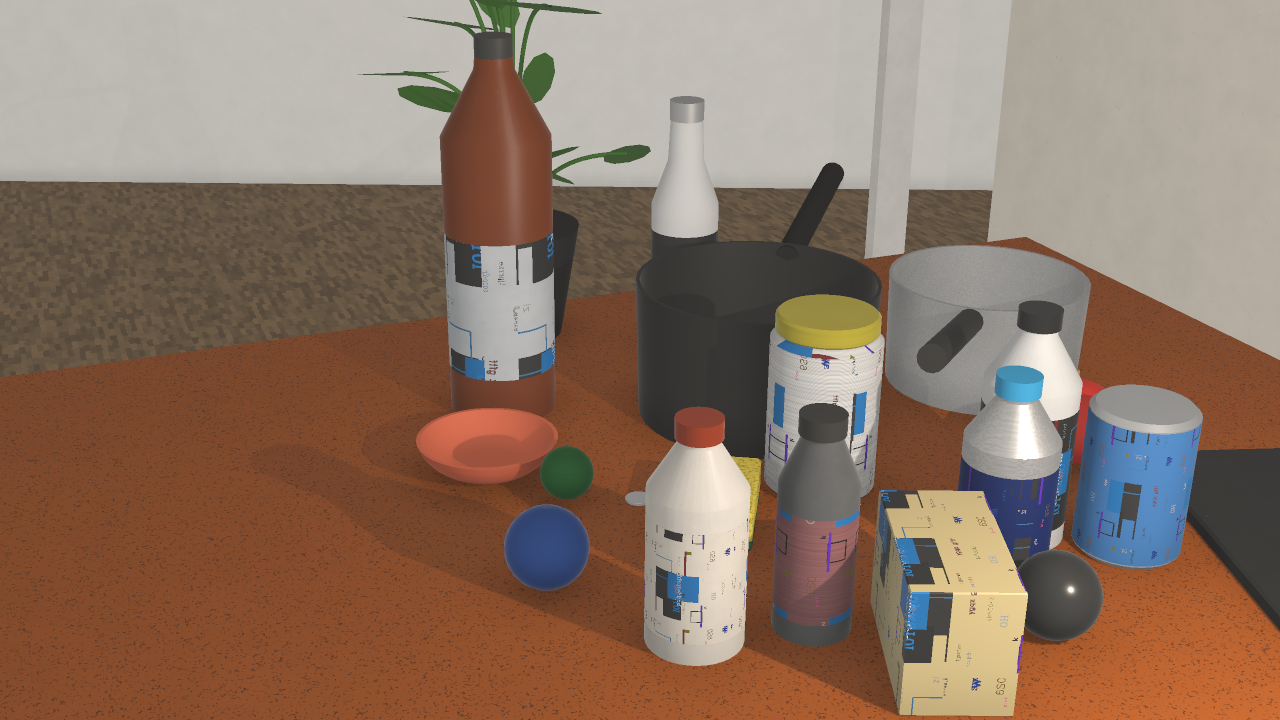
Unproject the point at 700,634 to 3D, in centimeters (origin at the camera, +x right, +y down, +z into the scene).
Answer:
(3.7, 16.7, 92.1)

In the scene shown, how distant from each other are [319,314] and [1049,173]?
1.525 meters

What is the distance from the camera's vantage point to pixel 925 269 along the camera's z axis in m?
1.379

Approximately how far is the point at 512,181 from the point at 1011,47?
201.1 centimetres

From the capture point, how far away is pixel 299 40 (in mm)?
3981

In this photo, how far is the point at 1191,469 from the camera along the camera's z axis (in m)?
1.020

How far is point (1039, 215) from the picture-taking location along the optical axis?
9.632 feet

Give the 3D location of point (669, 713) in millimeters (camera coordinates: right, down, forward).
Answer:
(17, 207, 885)

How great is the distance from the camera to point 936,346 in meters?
1.083

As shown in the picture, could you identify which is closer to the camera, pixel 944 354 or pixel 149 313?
pixel 944 354

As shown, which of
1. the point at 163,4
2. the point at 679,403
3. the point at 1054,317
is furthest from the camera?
the point at 163,4

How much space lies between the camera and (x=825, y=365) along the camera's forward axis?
42.07 inches

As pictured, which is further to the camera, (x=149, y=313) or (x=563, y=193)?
(x=563, y=193)

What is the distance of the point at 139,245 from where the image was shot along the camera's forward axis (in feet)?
11.941

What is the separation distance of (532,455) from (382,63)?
3011 mm

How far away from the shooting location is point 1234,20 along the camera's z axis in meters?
2.401

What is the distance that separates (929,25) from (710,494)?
328.9cm
